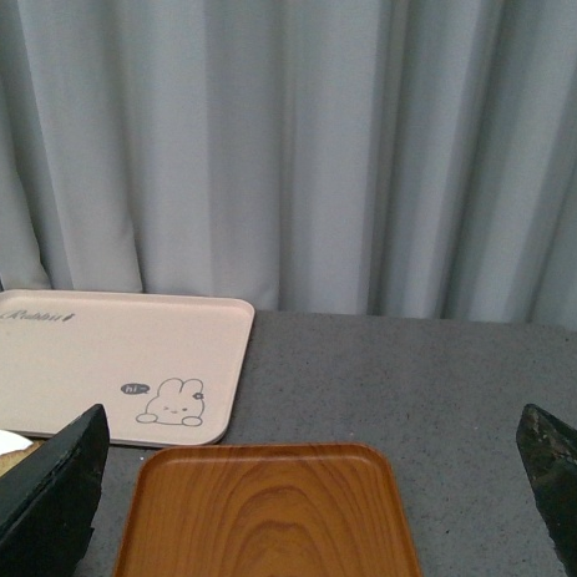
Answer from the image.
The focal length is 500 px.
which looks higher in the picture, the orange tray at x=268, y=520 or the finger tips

the finger tips

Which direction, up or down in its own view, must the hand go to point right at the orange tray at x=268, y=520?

down

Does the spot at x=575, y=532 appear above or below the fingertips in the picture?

below

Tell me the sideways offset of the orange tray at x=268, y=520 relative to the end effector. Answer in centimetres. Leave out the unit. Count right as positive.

-0.3

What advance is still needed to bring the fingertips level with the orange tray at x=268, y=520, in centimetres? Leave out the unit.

18.7

